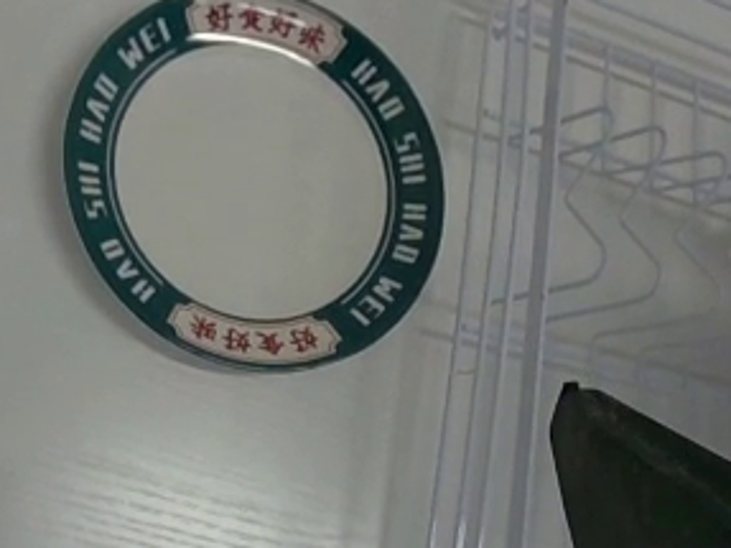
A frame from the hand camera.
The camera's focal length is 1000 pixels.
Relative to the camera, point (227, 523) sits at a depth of 417 mm.
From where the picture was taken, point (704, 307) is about 560 mm away.
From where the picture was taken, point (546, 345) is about 509 mm away.
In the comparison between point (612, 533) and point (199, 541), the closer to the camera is point (612, 533).
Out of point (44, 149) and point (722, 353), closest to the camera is point (44, 149).
